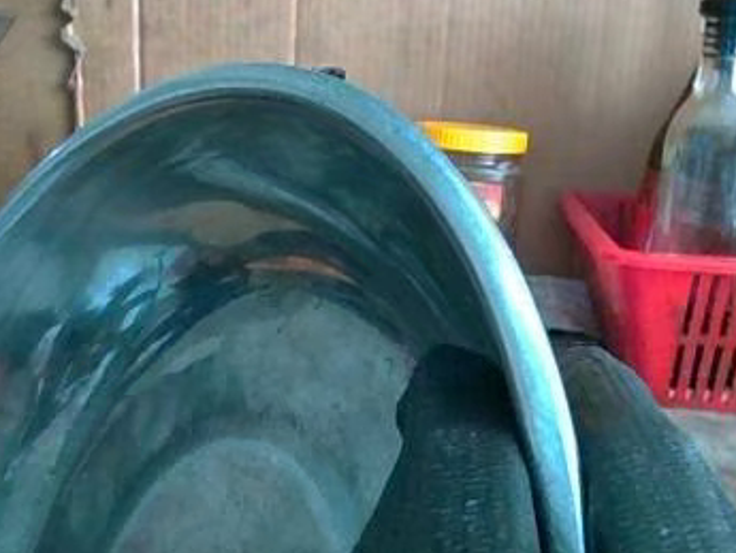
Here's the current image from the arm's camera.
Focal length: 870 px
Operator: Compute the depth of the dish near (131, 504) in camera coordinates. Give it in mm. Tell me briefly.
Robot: The depth of the dish near (131, 504) is 167 mm.
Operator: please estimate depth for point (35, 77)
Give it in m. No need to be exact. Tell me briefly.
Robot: The camera sees point (35, 77) at a depth of 0.68 m.
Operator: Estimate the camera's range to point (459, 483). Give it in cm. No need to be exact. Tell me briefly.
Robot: From where the picture was taken, point (459, 483) is about 7 cm away.
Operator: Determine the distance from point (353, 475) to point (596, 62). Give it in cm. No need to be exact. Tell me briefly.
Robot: Point (596, 62) lies at a distance from point (353, 475) of about 54 cm.
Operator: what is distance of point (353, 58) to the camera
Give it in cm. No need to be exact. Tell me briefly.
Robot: From where the picture was taken, point (353, 58) is about 64 cm away.
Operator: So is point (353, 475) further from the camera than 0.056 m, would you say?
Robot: yes
